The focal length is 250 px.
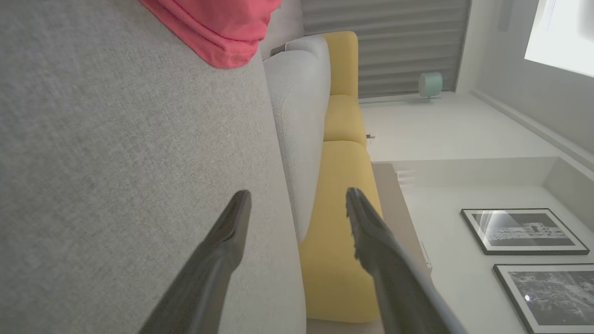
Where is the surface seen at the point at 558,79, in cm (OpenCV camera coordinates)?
(242.1, -82.0, 217.5)

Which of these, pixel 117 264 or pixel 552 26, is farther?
pixel 552 26

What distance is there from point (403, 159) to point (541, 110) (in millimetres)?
1631

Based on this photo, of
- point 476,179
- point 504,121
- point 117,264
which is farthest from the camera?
point 504,121

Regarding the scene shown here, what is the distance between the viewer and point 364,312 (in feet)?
2.977

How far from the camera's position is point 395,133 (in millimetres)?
2564

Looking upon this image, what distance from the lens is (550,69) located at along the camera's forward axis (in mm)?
2250

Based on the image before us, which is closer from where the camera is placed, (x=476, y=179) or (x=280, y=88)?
(x=280, y=88)

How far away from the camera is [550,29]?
7.206ft

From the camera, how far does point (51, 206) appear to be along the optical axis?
9.6 centimetres

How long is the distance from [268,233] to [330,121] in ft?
5.935

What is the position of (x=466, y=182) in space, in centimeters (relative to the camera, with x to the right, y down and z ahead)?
(147.9, 13.4, 211.7)

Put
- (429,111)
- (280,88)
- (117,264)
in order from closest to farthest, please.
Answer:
(117,264) < (280,88) < (429,111)

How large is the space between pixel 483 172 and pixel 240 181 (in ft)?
7.993

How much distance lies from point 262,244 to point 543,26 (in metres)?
3.428

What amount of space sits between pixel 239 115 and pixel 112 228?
0.167m

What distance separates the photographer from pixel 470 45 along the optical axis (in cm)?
318.2

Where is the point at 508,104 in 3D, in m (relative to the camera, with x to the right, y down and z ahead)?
(2.466, -0.735, 2.811)

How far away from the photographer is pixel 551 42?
218.1 centimetres

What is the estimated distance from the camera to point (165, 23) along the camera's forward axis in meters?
0.156

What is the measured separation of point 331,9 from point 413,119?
1.817 metres

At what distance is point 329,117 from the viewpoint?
84.08 inches

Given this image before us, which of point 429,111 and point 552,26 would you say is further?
point 429,111
